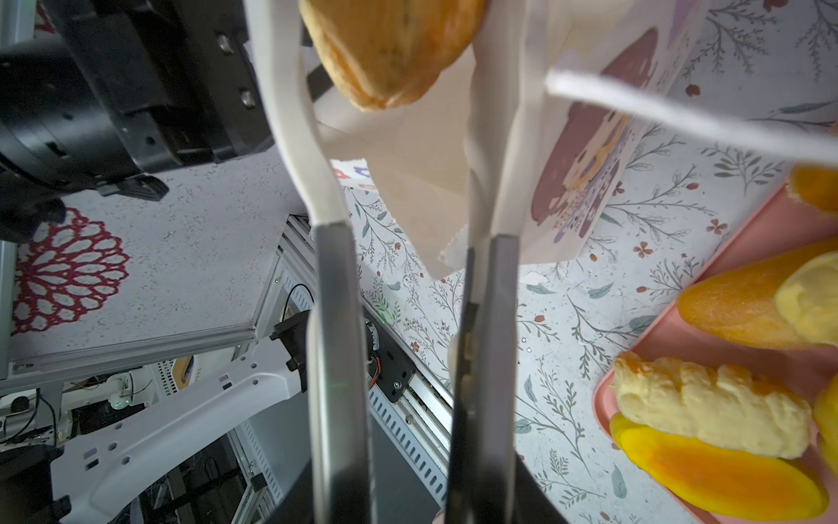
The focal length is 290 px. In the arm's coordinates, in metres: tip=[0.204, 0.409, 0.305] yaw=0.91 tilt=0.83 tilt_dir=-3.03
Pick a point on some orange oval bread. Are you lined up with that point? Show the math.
Orange oval bread: at (729, 306)
Going straight down, the gripper lands at: (570, 323)
Gap right in the image ~ 0.115 m
Gap up in the image ~ 0.023 m
Image right, in the arm's axes = (cos(yaw), sin(yaw)) = (cos(0.91), sin(0.91)) = (0.614, 0.790)
Image up, in the arm's axes = (-sin(yaw), cos(yaw)) = (-0.790, 0.614)
Move = gap right * image right + gap up * image up = 0.115 * (0.614, 0.790) + 0.023 * (-0.790, 0.614) = (0.052, 0.105) m
Goal = tip + move = (0.204, 0.409) + (0.052, 0.105) = (0.256, 0.514) m
Length of the move = sqrt(0.052**2 + 0.105**2) = 0.117 m
Lined up (within 0.02 m)? 0.117 >= 0.02, so no
